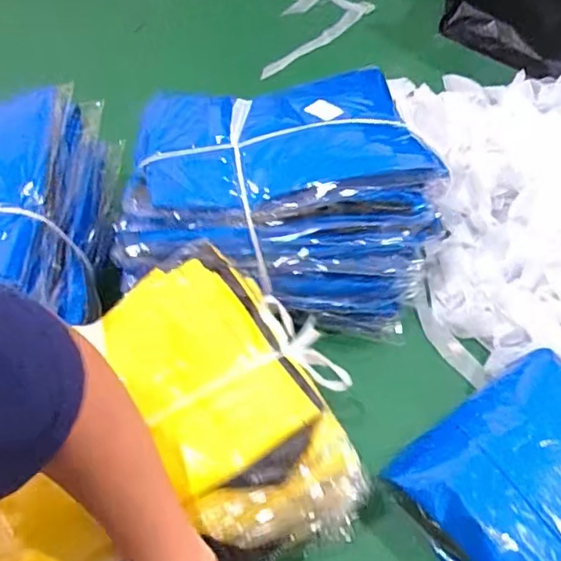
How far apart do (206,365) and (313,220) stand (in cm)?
20.9

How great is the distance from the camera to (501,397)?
62.1 centimetres

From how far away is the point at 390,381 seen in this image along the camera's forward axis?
27.82 inches

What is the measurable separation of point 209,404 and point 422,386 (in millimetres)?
321

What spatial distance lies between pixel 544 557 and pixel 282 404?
0.894ft

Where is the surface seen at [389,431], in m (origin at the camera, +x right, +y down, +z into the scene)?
(0.131, 0.179, 0.695)

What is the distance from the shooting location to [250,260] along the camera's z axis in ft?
2.120

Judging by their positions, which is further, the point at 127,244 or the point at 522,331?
the point at 522,331

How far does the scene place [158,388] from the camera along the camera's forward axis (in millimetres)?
508

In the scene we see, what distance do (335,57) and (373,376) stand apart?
2.536ft

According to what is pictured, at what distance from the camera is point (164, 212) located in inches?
24.02

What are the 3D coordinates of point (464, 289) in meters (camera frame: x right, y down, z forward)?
(0.251, 0.010, 0.777)

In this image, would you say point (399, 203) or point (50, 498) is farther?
point (399, 203)

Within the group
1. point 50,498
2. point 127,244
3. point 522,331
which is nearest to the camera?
point 50,498

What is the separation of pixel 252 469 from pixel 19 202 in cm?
39.8

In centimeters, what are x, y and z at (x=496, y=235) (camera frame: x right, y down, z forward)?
(29.9, -6.4, 78.4)

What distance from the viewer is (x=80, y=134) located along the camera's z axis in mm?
765

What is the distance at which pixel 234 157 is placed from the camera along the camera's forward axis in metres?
0.650

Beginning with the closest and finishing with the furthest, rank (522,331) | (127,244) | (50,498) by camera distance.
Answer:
(50,498), (127,244), (522,331)

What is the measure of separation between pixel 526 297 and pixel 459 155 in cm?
22.6

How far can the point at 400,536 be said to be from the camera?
1.977 ft

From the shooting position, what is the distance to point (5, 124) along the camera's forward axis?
693mm

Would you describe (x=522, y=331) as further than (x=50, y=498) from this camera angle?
Yes
